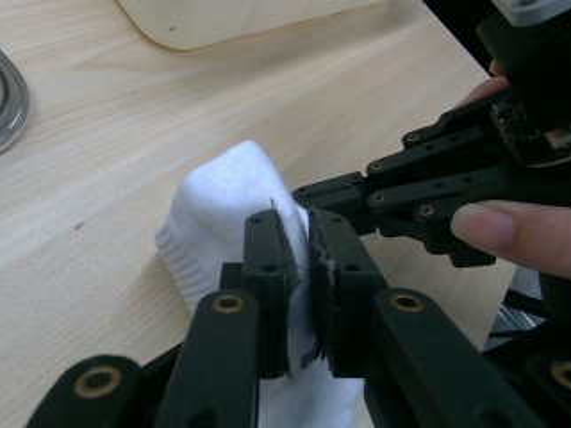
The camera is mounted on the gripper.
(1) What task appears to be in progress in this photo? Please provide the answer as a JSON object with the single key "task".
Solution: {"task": "handling a white sock on a table with two grippers"}
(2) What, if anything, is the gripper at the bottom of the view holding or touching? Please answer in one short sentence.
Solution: The gripper is holding a white fabric item that appears to be a sock.
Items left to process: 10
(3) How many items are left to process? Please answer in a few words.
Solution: 10 items
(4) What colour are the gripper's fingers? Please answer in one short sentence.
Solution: The gripper's fingers are black.
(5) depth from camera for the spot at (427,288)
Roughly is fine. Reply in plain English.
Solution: I'd say 240mm.
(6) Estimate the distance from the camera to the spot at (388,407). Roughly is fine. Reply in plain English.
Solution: About 65mm.
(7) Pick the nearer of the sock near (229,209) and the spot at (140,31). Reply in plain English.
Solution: Pretty sure it's the sock near (229,209).
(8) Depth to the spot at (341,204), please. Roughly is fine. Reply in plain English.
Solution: Maybe 170mm.
